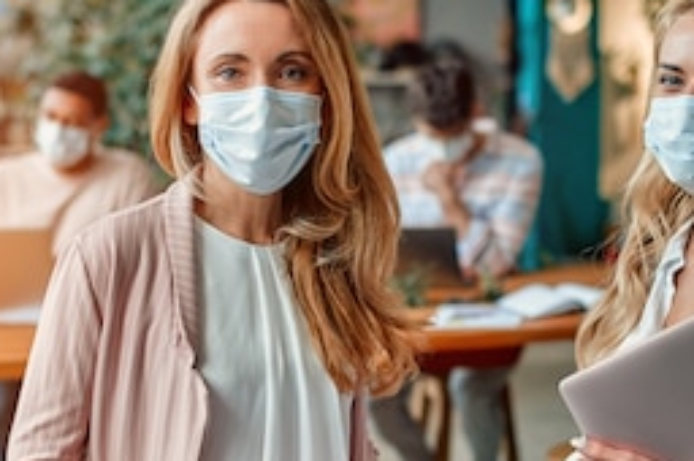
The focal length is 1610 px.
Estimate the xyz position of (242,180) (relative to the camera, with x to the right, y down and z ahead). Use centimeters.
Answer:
(-12, -6, 182)

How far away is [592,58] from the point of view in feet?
35.5

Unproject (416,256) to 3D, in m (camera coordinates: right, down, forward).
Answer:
(0.20, 0.08, 4.72)

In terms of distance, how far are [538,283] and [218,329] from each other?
3205 mm

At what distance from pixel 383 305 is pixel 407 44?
8.64m

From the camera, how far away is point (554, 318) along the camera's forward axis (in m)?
4.26

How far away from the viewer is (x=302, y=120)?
1842 mm

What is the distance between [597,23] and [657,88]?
29.6 ft

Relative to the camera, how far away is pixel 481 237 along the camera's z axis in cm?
534

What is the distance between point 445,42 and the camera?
437 inches

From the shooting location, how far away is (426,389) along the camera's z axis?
5.75 meters

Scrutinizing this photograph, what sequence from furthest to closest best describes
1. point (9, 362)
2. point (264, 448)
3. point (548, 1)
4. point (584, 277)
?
point (548, 1)
point (584, 277)
point (9, 362)
point (264, 448)

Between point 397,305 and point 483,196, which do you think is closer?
point 397,305

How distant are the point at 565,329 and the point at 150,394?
8.53ft

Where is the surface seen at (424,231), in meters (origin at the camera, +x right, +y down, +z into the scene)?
(0.23, 0.00, 4.72)

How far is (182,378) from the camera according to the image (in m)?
1.71

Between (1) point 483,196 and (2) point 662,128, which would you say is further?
(1) point 483,196

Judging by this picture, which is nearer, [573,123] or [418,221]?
[418,221]

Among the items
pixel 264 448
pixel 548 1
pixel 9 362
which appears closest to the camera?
pixel 264 448

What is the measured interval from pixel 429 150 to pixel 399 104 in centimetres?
536

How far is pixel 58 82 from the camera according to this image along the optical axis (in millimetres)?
4884

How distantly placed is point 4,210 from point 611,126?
6923mm

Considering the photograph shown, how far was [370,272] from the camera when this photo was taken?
6.20ft
